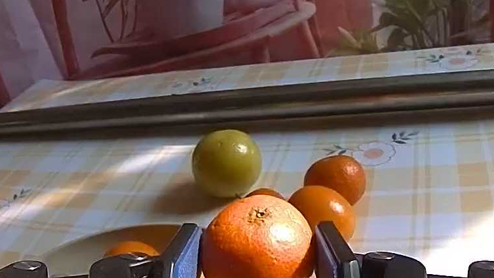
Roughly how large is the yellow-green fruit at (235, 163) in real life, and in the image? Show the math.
Physical size ≈ 4.6 cm
Opposite edges: (192, 163), (261, 163)
Size in the image = 261 - 192 = 69 px
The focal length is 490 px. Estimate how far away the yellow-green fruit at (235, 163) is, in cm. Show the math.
Depth = focal length * physical size / size in the image = 490 * 4.6 / 69 = 32.7 cm
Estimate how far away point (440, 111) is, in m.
0.365
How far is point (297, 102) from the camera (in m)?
0.393
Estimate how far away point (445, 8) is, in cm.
89.7
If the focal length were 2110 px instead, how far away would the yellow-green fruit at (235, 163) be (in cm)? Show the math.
Depth = focal length * physical size / size in the image = 2110 * 4.6 / 69 = 140.7 cm
